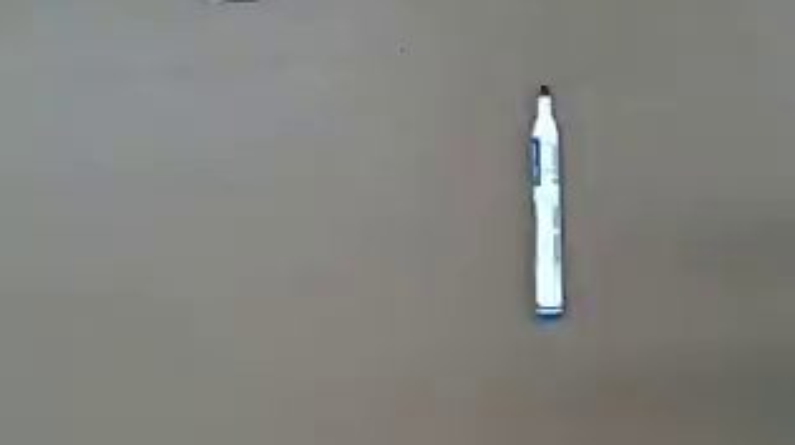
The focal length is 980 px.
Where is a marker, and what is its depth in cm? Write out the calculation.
Pixel: (544, 131)
Edges: (544, 86), (549, 317)
Apparent size = √((549 − 544)² + (317 − 86)²) = 231 px
True size ≈ 13.5 cm
Distance from the camera = focal length × true size ÷ apparent size = 980 × 13.5 ÷ 231 = 57.3 cm
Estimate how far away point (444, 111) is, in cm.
57.5
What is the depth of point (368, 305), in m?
0.59
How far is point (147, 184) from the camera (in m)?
0.59
